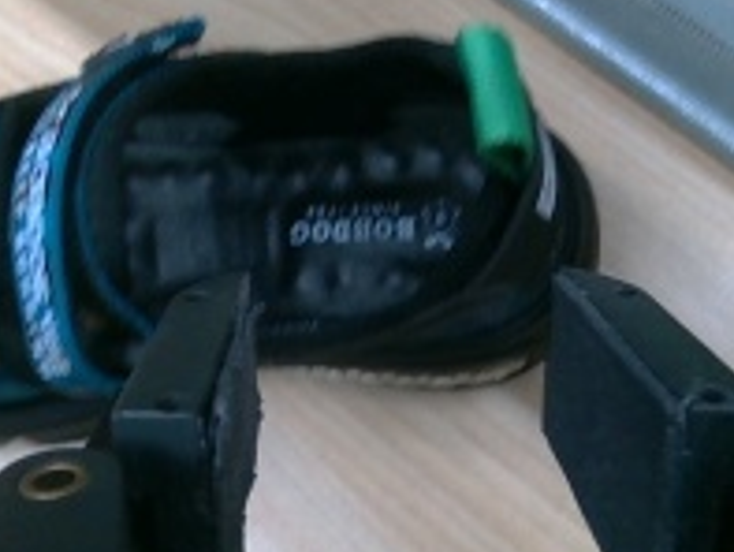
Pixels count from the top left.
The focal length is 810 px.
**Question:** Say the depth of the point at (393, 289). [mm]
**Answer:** Maybe 181 mm.

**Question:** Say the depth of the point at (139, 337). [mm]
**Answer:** Maybe 135 mm.

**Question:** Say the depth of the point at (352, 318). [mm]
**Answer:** Maybe 146 mm.

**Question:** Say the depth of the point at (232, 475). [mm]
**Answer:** Maybe 78 mm.

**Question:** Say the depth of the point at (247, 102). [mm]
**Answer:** Maybe 185 mm.

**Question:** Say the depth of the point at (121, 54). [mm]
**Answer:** Maybe 139 mm.

